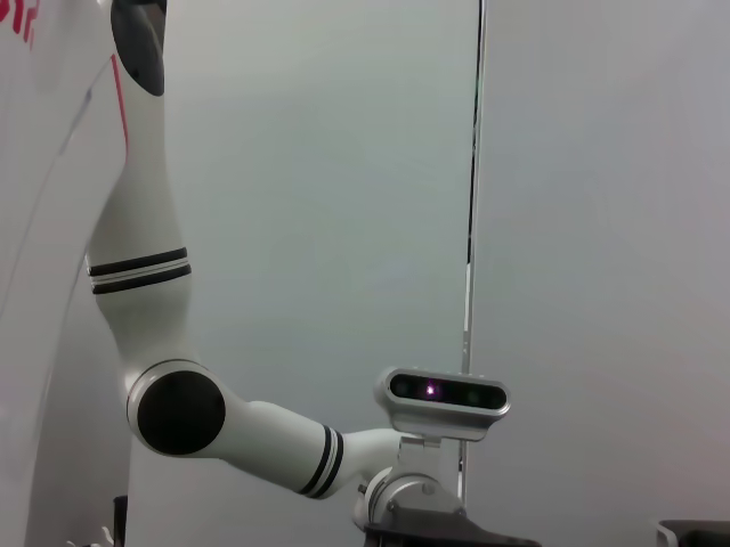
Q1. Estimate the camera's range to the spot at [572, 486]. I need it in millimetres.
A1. 795 mm

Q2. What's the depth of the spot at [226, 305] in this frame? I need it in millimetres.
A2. 795 mm

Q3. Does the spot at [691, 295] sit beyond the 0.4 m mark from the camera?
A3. yes

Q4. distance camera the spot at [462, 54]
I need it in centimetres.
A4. 83.2 cm

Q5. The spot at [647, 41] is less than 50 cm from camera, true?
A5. no

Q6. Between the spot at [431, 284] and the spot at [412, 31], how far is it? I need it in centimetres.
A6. 30.7 cm

